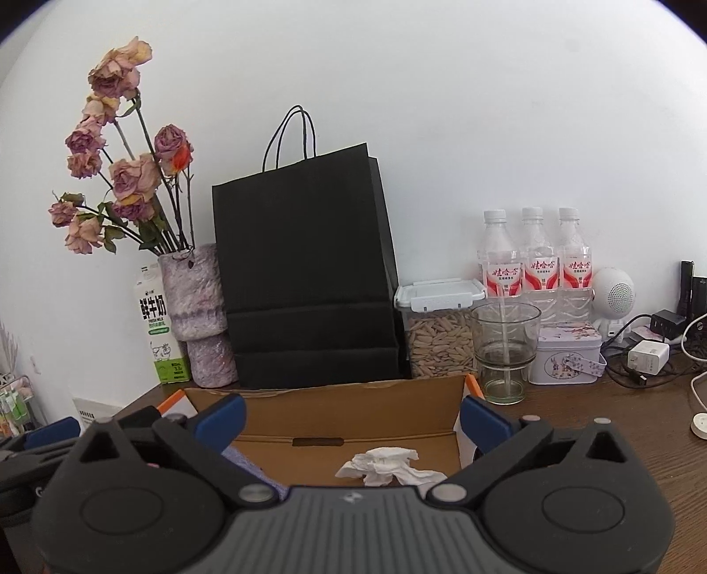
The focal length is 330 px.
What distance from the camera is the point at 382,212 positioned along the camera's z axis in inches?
16.94

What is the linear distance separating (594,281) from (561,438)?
1.556ft

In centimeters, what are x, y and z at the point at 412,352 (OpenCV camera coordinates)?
(7.7, 4.5, 43.6)

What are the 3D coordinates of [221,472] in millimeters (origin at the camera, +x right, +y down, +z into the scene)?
(-29, 33, 61)

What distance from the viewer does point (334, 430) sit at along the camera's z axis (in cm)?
34.3

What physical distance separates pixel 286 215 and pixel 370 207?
119 millimetres

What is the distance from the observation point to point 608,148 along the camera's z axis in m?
0.37

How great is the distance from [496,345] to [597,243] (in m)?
0.29

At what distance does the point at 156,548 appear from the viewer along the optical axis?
3.5 cm

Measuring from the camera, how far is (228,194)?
1.444 ft

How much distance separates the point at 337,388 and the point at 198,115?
23.21 inches

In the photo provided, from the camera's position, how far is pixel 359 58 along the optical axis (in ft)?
1.40

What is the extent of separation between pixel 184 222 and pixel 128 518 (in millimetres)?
569

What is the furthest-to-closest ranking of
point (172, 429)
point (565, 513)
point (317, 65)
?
point (317, 65) → point (172, 429) → point (565, 513)

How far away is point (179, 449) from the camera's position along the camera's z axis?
0.07 metres

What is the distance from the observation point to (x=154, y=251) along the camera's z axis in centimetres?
48.8

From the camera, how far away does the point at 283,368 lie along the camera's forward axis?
48.1 cm

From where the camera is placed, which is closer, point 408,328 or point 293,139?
point 408,328

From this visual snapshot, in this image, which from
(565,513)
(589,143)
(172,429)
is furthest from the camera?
(589,143)

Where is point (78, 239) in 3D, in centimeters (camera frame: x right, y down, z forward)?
(-45.0, -12.9, 38.2)

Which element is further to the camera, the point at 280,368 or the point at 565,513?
the point at 280,368

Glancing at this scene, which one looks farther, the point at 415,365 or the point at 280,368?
the point at 280,368

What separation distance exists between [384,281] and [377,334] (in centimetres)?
7.3
